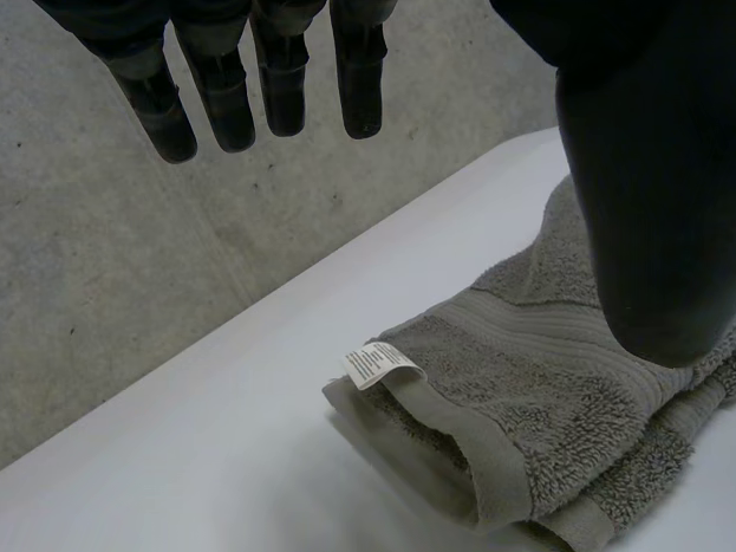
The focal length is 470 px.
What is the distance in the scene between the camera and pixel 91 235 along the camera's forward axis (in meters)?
0.588

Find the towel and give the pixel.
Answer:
(548,396)

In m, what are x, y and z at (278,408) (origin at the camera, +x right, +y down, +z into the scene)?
(-0.082, 0.121, 0.422)

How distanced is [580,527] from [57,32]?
28.18 inches

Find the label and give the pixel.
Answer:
(373, 363)

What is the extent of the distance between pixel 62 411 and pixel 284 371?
1.052 ft

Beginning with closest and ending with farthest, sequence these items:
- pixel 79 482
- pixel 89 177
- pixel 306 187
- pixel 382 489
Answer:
1. pixel 382 489
2. pixel 79 482
3. pixel 89 177
4. pixel 306 187

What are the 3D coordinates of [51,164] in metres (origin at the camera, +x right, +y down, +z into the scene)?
(-0.384, -0.135, 0.562)

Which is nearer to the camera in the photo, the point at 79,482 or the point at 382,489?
the point at 382,489

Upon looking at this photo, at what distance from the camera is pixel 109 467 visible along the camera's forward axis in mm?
448

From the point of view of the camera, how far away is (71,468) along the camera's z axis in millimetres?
476

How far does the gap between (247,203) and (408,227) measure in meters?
0.249

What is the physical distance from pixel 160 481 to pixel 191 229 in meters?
0.363

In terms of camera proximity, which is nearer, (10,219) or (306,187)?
(10,219)

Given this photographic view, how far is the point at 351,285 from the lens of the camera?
62.2 centimetres

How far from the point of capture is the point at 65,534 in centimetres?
37.8

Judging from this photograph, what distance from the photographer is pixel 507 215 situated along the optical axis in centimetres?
63.8

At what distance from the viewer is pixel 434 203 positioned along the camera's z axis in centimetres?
79.4

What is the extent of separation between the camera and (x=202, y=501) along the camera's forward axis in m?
0.346
